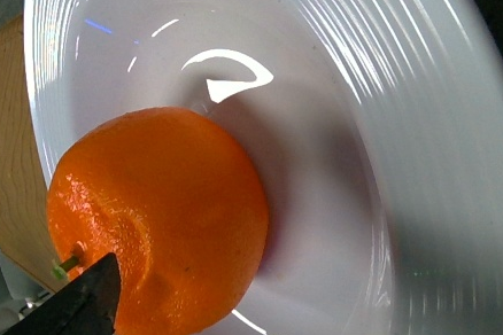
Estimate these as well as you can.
[request] How wide is the orange at (x=157, y=188) from the gripper's point of view (metres)? A rough figure will do.
[reply] 0.06
[request] How much distance separates the camera from the orange at (x=157, y=188) (metres)? A rough figure will do.
[reply] 0.12
